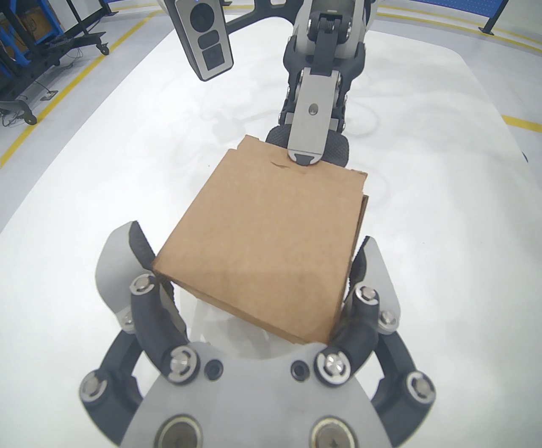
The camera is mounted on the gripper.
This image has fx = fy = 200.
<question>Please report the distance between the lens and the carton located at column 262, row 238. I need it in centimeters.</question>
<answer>Around 10.5 cm</answer>
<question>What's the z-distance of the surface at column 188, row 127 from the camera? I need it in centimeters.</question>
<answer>Around 24.9 cm</answer>
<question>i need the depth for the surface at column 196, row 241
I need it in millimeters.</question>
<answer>Around 95 mm</answer>
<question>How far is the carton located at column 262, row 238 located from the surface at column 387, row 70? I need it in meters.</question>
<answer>Around 0.401 m</answer>
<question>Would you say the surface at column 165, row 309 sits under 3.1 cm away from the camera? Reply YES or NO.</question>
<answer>NO</answer>
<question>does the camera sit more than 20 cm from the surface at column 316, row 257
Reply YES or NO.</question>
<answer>NO</answer>
